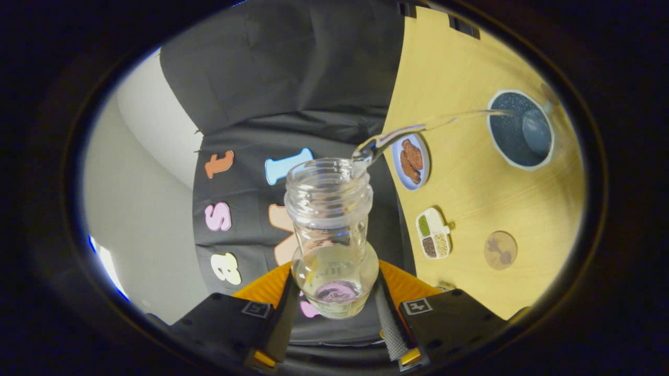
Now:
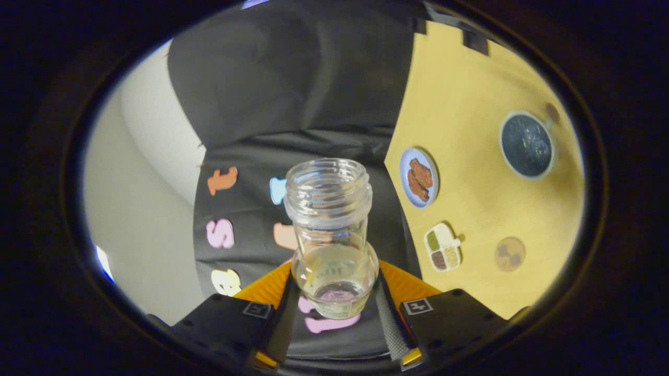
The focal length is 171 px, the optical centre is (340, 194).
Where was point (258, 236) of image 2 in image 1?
[254, 218]
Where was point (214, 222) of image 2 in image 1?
[212, 206]
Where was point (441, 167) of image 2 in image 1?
[432, 150]
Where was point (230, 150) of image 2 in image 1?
[226, 134]
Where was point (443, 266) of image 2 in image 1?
[433, 254]
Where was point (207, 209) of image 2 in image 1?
[205, 193]
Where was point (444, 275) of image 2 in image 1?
[434, 264]
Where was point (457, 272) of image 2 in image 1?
[447, 262]
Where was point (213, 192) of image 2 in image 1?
[211, 176]
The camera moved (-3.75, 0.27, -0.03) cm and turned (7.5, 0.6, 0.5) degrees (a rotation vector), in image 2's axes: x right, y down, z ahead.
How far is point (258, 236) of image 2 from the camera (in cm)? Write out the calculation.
In image 1: (254, 218)
Lens distortion: too large to triangulate
Depth: about 78.9 cm
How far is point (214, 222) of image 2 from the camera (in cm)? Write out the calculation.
In image 1: (212, 206)
Lens distortion: too large to triangulate
Depth: about 82.9 cm
